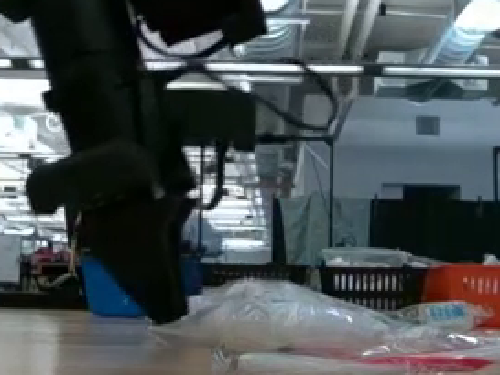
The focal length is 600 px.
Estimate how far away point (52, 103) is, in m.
0.327
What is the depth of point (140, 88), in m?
0.326
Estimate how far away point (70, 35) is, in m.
0.322
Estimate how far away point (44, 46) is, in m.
0.330
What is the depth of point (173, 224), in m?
0.376
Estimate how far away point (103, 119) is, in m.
0.323
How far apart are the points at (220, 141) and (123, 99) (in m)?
0.058
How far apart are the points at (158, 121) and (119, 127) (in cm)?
2.2
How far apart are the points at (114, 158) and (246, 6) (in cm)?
13.1
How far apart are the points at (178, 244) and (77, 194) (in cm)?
12.0
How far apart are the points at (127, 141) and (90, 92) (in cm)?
7.9
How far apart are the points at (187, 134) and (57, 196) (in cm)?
9.0
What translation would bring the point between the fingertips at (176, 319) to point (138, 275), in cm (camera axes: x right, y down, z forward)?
-1.6, -2.9, -3.1
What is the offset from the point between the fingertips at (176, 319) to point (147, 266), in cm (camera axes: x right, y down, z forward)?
-1.1, -3.4, -3.1
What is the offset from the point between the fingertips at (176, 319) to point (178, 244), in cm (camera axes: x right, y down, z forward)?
-0.2, -4.4, 1.9
